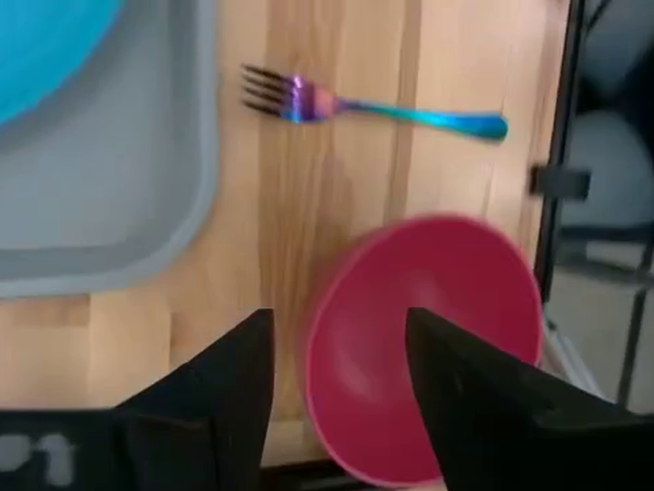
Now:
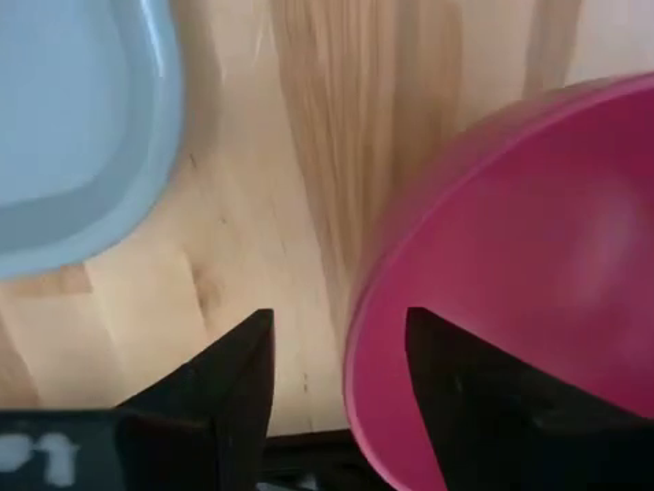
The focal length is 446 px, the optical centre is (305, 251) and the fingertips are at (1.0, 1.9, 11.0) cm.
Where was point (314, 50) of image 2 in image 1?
[278, 185]
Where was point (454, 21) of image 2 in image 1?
[350, 185]
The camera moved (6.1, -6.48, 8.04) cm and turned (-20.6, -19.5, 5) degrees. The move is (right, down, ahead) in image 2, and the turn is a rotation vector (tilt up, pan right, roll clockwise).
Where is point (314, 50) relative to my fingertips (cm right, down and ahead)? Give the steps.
Same point in image 1: (278, 185)
Lens distortion: small
Corrected for the turn = (278, 185) rotated by (20.6, 19.5, -5) degrees = (427, -9)
Parallax in x = 427 − 314 = 113 px
Pixels from centre = 427 − 305 = 122 px
Depth = (focal length × move right − pixels from centre × move ahead) ÷ parallax = (446 × 6.1 − 122 × 8.04) ÷ 113 = (2720.6 − 980.88) ÷ 113 = 1739.72 ÷ 113 = 15.4 cm
Right of the camera = (x − centre x) × depth ÷ focal length = (314 − 305) × 15.4 ÷ 446 = 0.3 cm
Down from the camera = (y − centre y) × depth ÷ focal length = (50 − 251) × 15.4 ÷ 446 = -6.9 cm
Offset = (right, down, depth) − fingertips = (0.3, -6.9, 15.4) − (1.0, 1.9, 11.0) = (-0.7, -8.8, 4.4) cm
Would the fingertips close on that exact spot? no
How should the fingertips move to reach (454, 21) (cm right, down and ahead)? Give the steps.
Same point in image 1: (350, 185)
Lens distortion: small
Corrected for the turn = (350, 185) rotated by (20.6, 19.5, -5) degrees = (520, -29)
Parallax in x = 520 − 454 = 66 px
Pixels from centre = 520 − 305 = 215 px
Depth = (focal length × move right − pixels from centre × move ahead) ÷ parallax = (446 × 6.1 − 215 × 8.04) ÷ 66 = (2720.6 − 1728.6) ÷ 66 = 992 ÷ 66 = 15.0 cm
Right of the camera = (x − centre x) × depth ÷ focal length = (454 − 305) × 15.0 ÷ 446 = 5.0 cm
Down from the camera = (y − centre y) × depth ÷ focal length = (21 − 251) × 15.0 ÷ 446 = -7.7 cm
Offset = (right, down, depth) − fingertips = (5.0, -7.7, 15.0) − (1.0, 1.9, 11.0) = (4.0, -9.6, 4.0) cm
Would the fingertips close on that exact spot? no
